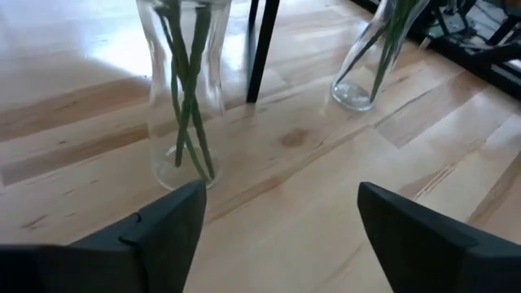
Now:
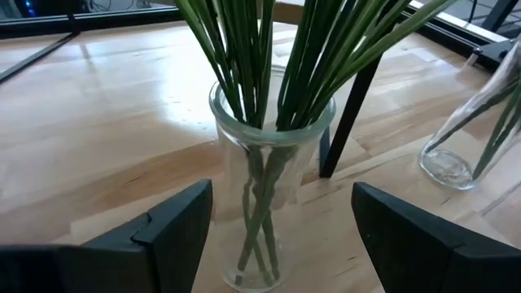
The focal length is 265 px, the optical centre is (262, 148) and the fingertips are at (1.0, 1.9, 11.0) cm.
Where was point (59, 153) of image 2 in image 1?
out of view
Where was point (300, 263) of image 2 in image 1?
[231, 164]
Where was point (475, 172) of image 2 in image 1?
[371, 97]
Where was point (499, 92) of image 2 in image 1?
[383, 24]
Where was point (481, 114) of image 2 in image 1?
[372, 46]
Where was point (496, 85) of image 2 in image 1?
[379, 19]
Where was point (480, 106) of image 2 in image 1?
[371, 38]
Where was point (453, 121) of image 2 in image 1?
[353, 54]
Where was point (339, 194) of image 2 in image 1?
[264, 115]
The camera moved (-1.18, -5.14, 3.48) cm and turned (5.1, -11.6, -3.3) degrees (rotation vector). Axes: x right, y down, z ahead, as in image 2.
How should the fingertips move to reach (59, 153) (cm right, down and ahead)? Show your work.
Match in image 1: out of view, so can't triangulate
Estimated depth ≈ 24.5 cm
Right of the camera ≈ -19.1 cm
Down from the camera ≈ 0.5 cm
From the fingertips = (right, down, depth) - fingertips = (-19.1, 0.5, 24.5) - (1.0, 1.9, 11.0) = (-20.1, -1.4, 13.5) cm
Between the fingers? no
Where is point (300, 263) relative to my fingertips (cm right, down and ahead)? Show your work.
Match in image 1: (231, 164)
Lens distortion: small
With the camera's turn undone = (231, 164) rotated by (-5.1, 11.6, 3.3) degrees = (283, 188)
Shift in y = 188 - 263 = -75 px
Pixels from centre = 188 - 148 = 40 px
Depth = (focal length * move down - pixels from centre * move ahead) / shift = (265 * (-5.14) - 40 * 3.48) / (-75) = (-1362.1 - 139.2) / (-75) = -1501.3 / (-75) = 20.0 cm
Right of the camera = (x - centre x) * depth / focal length = (300 - 262) * 20.0 / 265 = 2.9 cm
Down from the camera = (y - centre y) * depth / focal length = (263 - 148) * 20.0 / 265 = 8.7 cm
From the fingertips = (right, down, depth) - fingertips = (2.9, 8.7, 20.0) - (1.0, 1.9, 11.0) = (1.9, 6.8, 9.0) cm
Between the fingers? no
